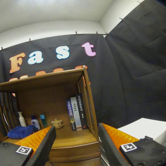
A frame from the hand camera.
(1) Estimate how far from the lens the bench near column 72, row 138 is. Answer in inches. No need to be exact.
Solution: 17 in.
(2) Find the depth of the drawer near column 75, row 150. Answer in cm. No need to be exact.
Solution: 33 cm.
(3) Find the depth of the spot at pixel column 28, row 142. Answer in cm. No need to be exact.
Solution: 7 cm.
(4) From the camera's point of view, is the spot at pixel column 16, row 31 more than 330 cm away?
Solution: No.
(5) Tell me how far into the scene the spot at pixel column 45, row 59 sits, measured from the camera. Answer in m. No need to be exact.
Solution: 1.23 m.
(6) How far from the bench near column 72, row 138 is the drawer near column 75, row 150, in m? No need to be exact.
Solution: 0.10 m.
